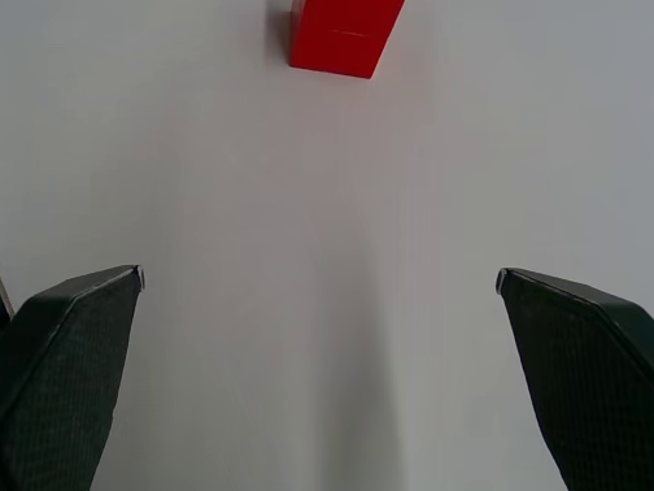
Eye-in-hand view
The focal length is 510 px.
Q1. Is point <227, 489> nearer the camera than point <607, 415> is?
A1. no

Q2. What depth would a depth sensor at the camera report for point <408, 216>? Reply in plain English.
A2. From the look of it, point <408, 216> is 0.166 metres from the camera.

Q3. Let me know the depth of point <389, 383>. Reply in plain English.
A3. The picture puts point <389, 383> at a depth of 0.139 metres.

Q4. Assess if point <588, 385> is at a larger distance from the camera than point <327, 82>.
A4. no

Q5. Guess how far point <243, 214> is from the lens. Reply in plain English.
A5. From where the picture was taken, point <243, 214> is about 0.153 metres away.

